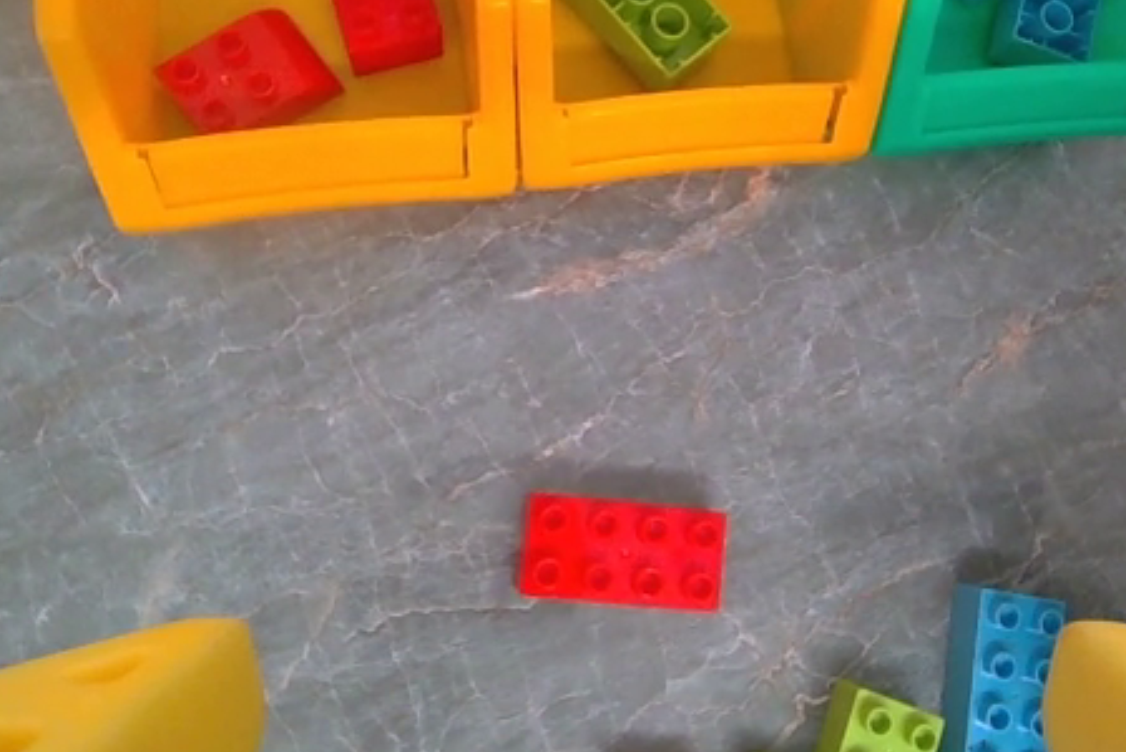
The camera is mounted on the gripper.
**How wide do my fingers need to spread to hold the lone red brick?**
~0.032 m

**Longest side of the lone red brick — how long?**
~0.065 m

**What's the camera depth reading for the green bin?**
~0.342 m

